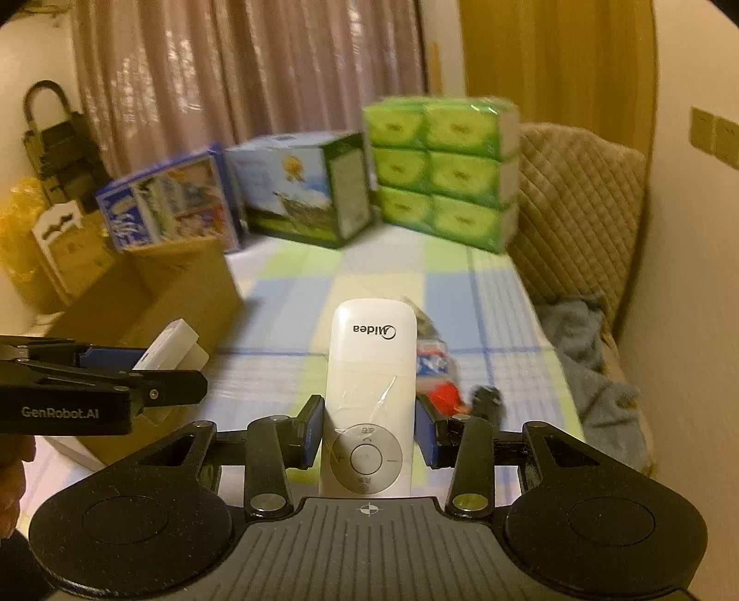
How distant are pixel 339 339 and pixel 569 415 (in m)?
0.29

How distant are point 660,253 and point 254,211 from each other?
97.4 centimetres

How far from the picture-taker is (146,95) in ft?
3.96

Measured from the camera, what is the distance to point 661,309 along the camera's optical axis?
2.074 ft

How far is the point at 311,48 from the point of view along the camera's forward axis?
1.12m

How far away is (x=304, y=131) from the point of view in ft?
4.58

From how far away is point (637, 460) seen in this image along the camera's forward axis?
50.0cm

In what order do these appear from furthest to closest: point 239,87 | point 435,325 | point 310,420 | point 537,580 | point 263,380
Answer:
point 239,87
point 435,325
point 263,380
point 310,420
point 537,580

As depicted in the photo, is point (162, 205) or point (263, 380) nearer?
point (263, 380)

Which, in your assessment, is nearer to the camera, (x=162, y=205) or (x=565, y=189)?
(x=162, y=205)

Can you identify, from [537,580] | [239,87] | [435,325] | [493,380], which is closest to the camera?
[537,580]

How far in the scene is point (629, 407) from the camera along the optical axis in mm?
587

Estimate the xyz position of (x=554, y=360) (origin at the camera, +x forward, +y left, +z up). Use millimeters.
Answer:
(373, -225, -50)

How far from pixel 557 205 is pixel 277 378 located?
2.162 feet

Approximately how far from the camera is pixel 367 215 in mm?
670

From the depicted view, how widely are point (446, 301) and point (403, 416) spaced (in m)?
0.37

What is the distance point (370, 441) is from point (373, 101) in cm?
149.6

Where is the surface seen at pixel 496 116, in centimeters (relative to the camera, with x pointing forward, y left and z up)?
(41.1, -18.4, 29.1)

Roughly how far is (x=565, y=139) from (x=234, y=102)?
1.33 metres

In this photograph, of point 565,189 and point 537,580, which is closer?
point 537,580

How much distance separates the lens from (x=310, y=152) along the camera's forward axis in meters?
0.52

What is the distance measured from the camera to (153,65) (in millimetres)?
1109

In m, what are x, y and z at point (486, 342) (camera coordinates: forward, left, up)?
(0.412, -0.146, -0.029)
